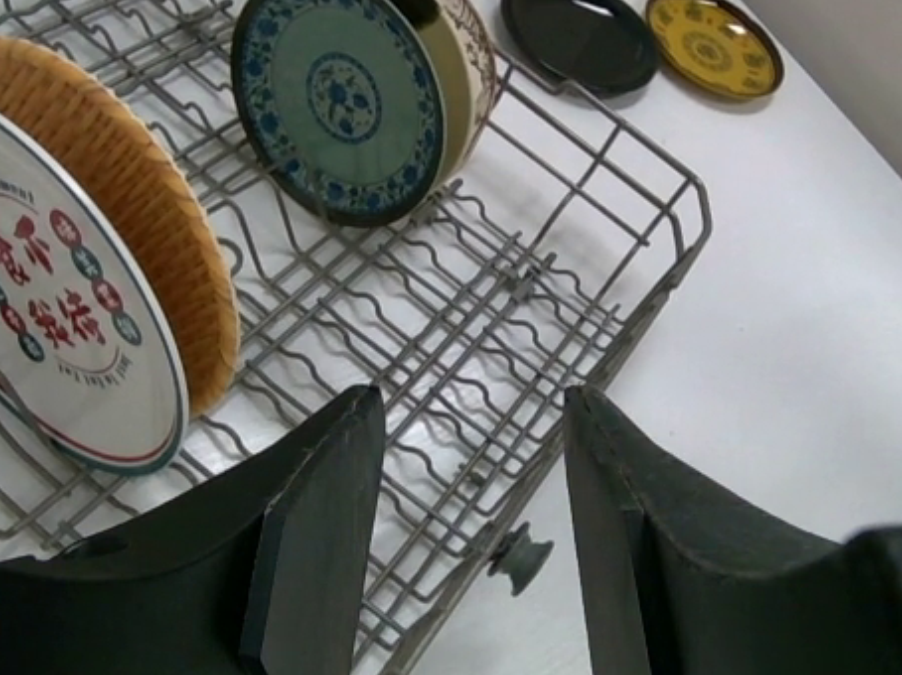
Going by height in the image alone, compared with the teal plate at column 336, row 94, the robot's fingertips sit lower.
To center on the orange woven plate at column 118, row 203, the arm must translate left.
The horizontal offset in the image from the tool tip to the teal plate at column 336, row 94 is 87 millimetres left.
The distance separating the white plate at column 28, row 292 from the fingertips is 259 millimetres.
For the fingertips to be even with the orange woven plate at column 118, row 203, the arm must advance 128 millimetres.
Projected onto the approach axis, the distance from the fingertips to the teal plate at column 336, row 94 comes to 299 millimetres.
